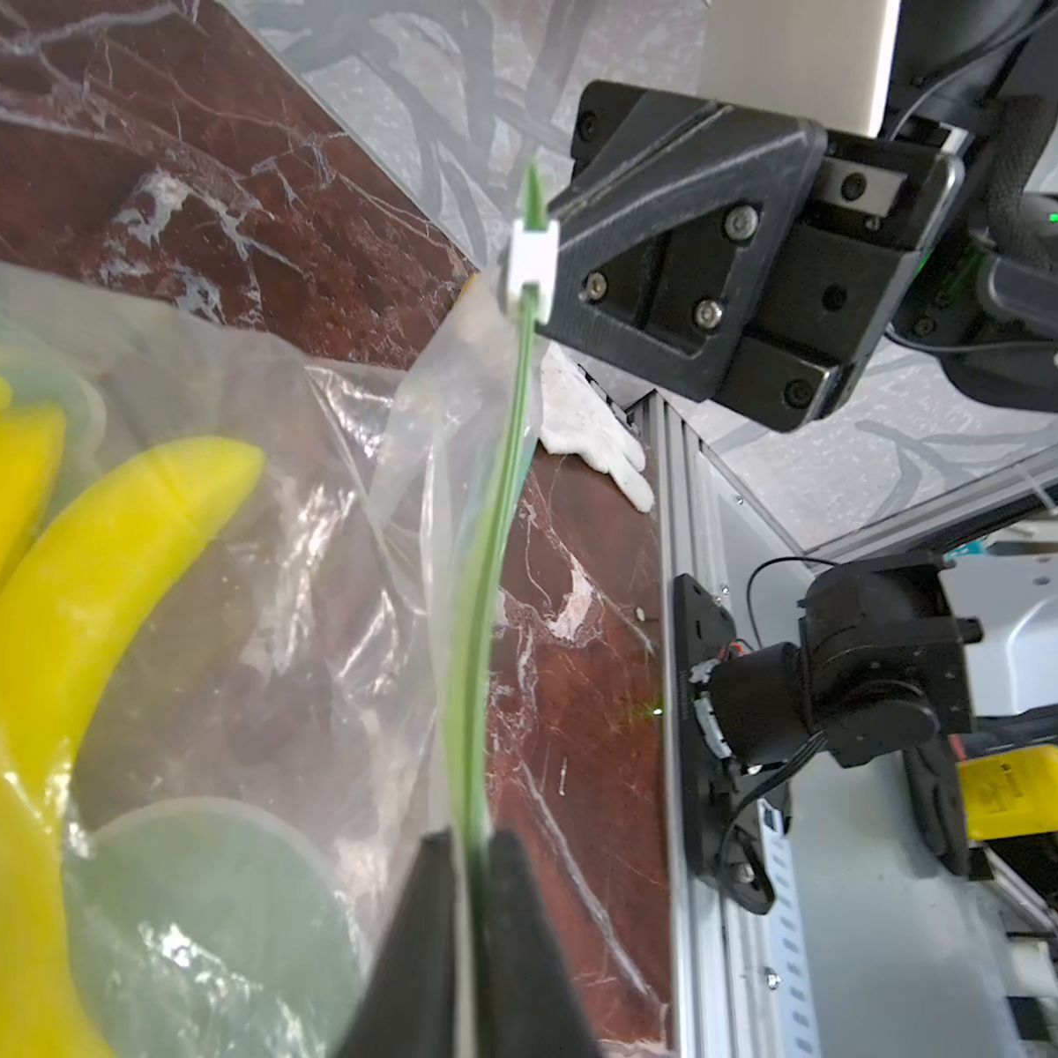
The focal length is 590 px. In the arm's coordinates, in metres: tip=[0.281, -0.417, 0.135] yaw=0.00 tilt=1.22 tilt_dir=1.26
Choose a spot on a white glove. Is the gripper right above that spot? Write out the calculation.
White glove: at (584, 431)
Where the gripper would land: (200, 923)
Offset right in the picture ≈ 0.193 m
Offset up in the picture ≈ 0.293 m
Picture right, in the arm's axes = (cos(yaw), sin(yaw)) = (cos(0.00), sin(0.00)) = (1.000, 0.000)
Picture up, in the arm's axes = (-sin(yaw), cos(yaw)) = (0.000, 1.000)
Move = offset right × picture right + offset up × picture up = 0.193 × (1.000, 0.000) + 0.293 × (0.000, 1.000) = (0.193, 0.293) m
Goal = tip + move = (0.281, -0.417) + (0.193, 0.293) = (0.474, -0.124) m
Distance to move = √(0.193² + 0.293²) = 0.351 m
Lined up (within 0.02 m)? 0.351 ≥ 0.02, so no
